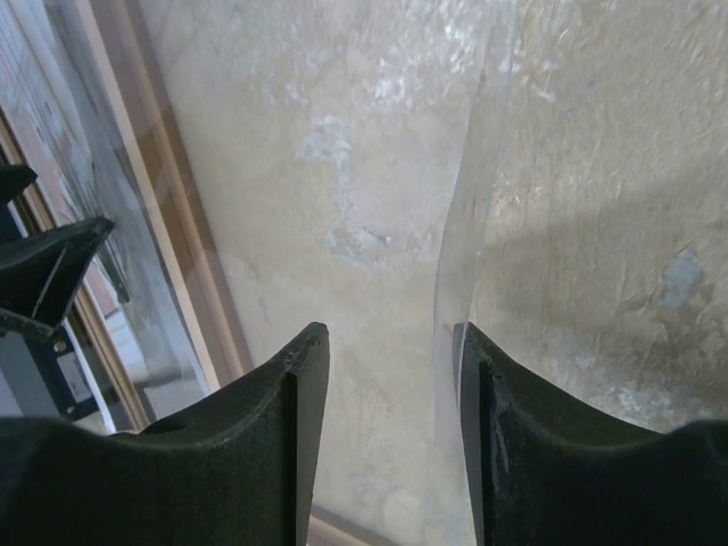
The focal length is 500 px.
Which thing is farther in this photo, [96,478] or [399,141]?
[399,141]

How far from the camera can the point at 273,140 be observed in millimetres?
205

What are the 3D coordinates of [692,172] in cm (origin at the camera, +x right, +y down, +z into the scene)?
(7.4, -2.3, 10.6)

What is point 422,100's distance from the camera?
5.90 inches

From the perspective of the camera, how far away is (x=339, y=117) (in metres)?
0.176

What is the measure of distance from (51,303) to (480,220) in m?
0.292

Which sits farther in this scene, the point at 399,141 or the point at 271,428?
the point at 399,141

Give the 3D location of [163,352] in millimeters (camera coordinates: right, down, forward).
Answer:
(-143, 57, 361)

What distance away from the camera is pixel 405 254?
0.573 ft

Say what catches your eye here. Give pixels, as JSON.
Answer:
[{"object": "clear glass pane", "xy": [466, 228]}]

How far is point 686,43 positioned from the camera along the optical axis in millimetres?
100

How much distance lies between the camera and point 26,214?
486 millimetres

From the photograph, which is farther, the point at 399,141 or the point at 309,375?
the point at 399,141

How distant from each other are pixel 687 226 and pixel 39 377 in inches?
23.23

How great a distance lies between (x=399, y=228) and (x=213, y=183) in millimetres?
118

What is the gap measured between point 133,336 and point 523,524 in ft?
1.261

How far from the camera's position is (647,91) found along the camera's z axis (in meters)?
0.107

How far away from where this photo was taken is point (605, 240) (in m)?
0.124
